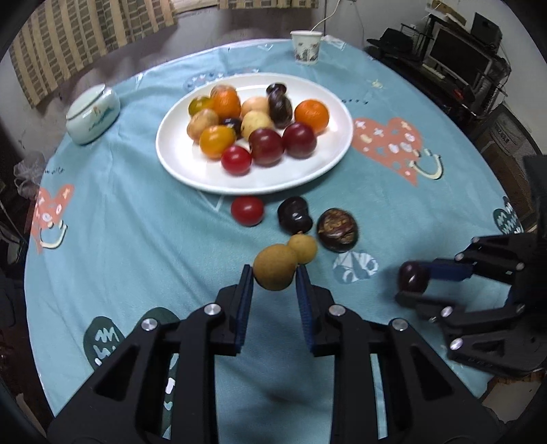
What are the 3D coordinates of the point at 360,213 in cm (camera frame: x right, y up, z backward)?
(9.4, 0.3, -21.3)

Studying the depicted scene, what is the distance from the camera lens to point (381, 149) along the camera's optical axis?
25.6cm

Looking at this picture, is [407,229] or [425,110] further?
[425,110]

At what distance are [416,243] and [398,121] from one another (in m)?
0.22

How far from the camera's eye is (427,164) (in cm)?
24.9

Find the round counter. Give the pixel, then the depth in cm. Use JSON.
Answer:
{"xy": [137, 238], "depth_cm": 19.5}

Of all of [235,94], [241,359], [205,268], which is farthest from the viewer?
[235,94]

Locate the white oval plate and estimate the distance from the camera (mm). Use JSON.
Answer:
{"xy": [191, 170], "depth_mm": 223}

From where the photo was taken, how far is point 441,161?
0.25 metres

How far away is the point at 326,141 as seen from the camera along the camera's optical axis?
0.816 feet

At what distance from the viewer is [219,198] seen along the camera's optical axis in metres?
0.22

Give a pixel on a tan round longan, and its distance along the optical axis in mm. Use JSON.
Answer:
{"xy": [274, 272], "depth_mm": 112}

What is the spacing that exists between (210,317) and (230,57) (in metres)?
0.55

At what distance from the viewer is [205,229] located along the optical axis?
0.20 meters

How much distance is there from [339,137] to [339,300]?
18.4 cm

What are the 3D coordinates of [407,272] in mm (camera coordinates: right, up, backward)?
(105, -43, -136)

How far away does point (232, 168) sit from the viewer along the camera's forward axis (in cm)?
21.0

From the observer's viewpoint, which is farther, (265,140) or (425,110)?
(425,110)

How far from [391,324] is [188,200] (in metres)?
0.22

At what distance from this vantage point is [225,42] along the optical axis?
0.75 meters
